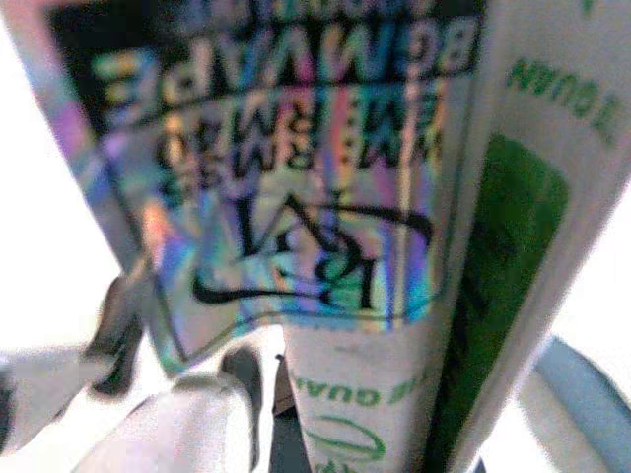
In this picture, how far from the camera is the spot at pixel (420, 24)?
5cm from the camera.
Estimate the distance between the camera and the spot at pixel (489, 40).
Looks like 5cm.
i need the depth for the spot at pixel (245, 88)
The camera is 5cm from the spot at pixel (245, 88).
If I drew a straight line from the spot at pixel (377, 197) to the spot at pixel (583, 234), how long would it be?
Estimated: 3cm.
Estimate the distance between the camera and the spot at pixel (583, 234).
Estimated at 6cm.
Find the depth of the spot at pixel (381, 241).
Around 6cm.
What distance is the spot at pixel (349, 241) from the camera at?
Roughly 6cm.
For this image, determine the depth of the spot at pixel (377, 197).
Looks like 6cm.
